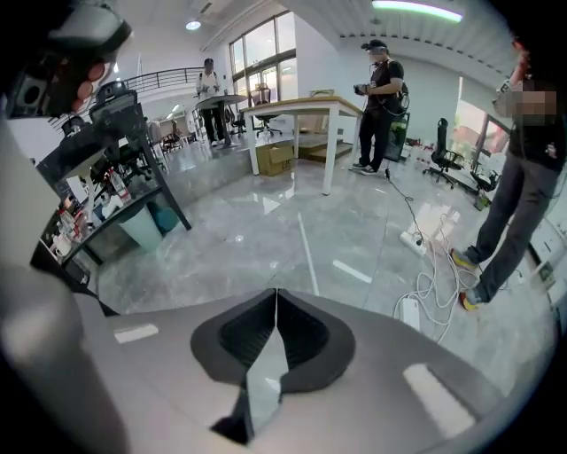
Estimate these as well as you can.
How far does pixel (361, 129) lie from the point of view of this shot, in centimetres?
I'd say 137.9 cm.
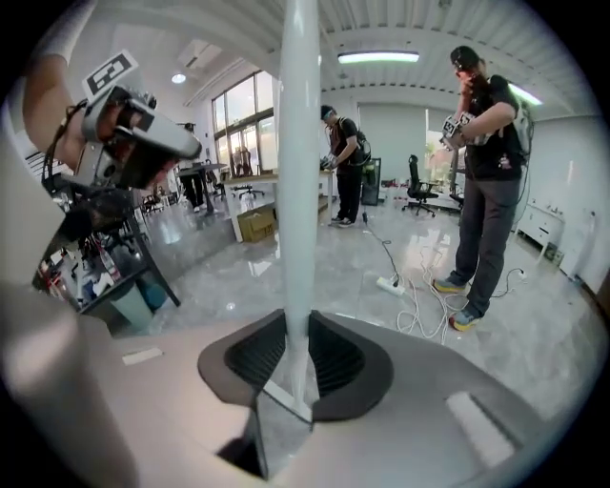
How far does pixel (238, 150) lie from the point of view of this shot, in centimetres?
I'd say 295.4 cm.
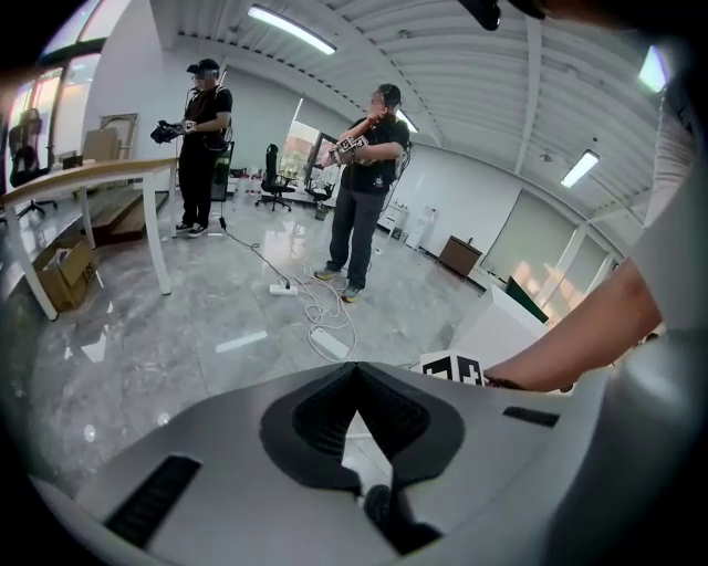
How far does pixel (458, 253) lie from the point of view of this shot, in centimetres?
I'd say 342.1 cm.
